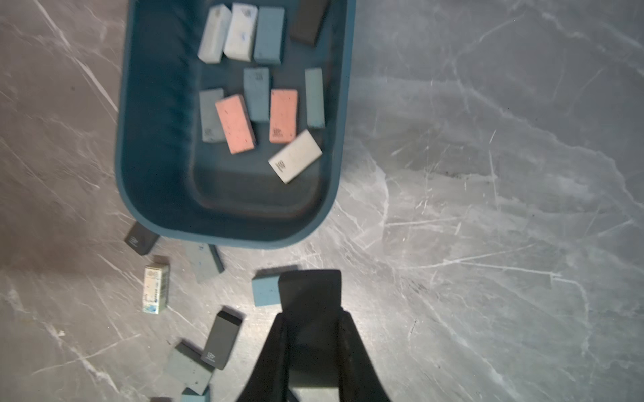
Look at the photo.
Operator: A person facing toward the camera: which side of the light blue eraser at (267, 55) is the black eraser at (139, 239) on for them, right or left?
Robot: right
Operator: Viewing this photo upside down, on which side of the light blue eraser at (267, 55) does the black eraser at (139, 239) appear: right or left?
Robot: right
